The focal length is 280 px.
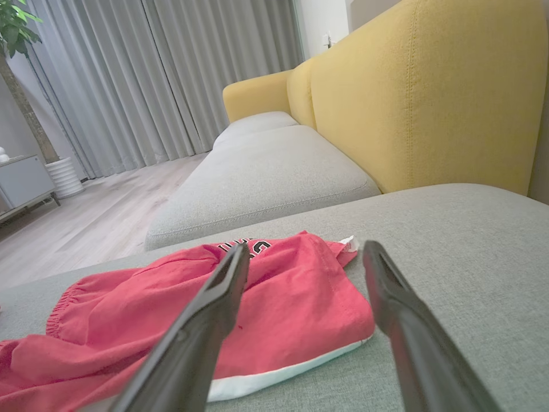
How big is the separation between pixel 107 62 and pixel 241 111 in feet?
5.602

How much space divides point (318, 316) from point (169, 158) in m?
3.792

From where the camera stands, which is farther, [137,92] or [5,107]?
[137,92]

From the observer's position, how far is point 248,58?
3.344 metres

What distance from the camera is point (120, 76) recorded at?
335.8cm

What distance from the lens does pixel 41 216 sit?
8.287ft

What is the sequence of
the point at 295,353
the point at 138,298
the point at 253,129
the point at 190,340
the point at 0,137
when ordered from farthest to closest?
the point at 0,137
the point at 253,129
the point at 138,298
the point at 295,353
the point at 190,340

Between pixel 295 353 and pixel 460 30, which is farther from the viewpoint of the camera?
pixel 460 30

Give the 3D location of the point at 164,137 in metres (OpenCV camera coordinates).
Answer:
(-1.312, -0.813, 3.602)

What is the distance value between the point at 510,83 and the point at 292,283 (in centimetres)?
57.1

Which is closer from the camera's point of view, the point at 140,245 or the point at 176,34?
the point at 140,245

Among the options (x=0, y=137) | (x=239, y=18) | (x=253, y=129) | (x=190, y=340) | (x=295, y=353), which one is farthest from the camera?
(x=239, y=18)

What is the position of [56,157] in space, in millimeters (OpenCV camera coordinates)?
(-2165, -481, 3019)

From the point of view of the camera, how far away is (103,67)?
3330mm

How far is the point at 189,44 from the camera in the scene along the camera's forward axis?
3.280 meters

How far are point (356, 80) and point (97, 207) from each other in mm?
2326

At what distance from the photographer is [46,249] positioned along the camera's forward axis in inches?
68.56

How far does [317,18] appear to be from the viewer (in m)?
2.281

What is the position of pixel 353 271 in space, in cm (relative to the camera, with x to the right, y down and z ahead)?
(7.8, 6.5, 27.2)

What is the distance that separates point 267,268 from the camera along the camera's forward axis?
0.777 ft

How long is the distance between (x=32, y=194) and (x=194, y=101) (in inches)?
72.41

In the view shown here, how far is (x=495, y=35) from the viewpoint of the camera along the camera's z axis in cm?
46.0

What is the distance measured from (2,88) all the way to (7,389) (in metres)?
3.702
